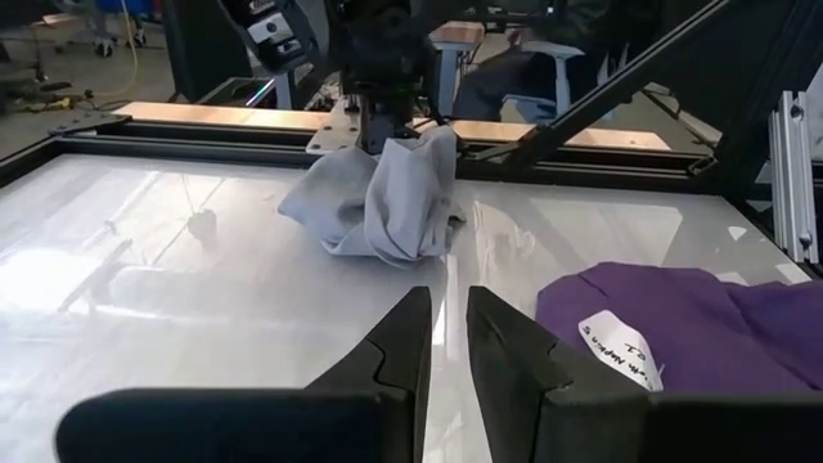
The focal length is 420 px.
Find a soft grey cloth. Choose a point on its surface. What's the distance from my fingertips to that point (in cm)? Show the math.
Where the fingertips would meet: pixel (453, 307), depth ~ 11.0 cm
Soft grey cloth: pixel (369, 203), depth ~ 29.1 cm
Ahead = object depth - fingertip depth = 29.1 - 11.0 = 18.1 cm
Right of the fingertips ~ -4.1 cm
Down from the fingertips ~ -4.1 cm
Distance = sqrt(ahead**2 + right**2 + down**2) = sqrt(18.1**2 + (-4.1)**2 + (-4.1)**2) = 19.0 cm
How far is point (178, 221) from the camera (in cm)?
36.3
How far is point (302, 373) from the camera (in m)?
0.241
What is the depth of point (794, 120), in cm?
36.2
